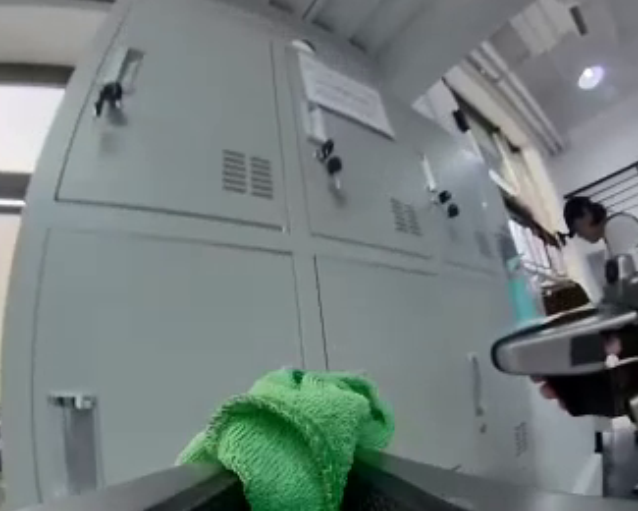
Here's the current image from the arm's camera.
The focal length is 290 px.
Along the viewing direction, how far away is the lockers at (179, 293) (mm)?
about 267 mm
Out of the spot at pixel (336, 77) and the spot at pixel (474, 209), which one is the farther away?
the spot at pixel (474, 209)
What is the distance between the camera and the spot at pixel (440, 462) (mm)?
about 368 mm
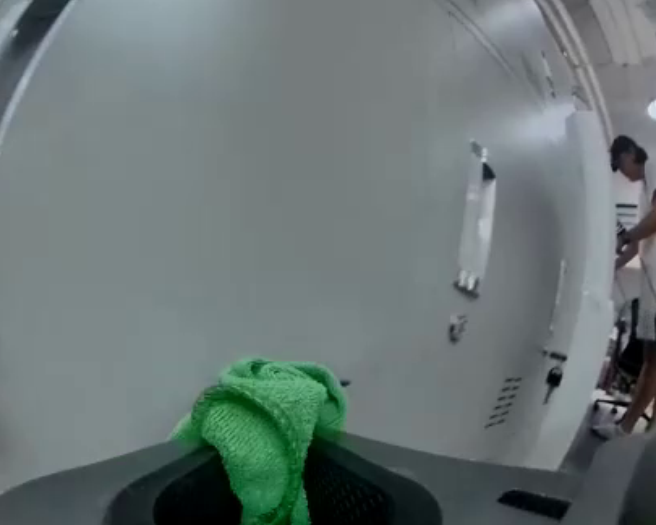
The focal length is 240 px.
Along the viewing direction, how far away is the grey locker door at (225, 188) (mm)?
about 97 mm
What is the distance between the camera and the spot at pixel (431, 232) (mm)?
about 154 mm
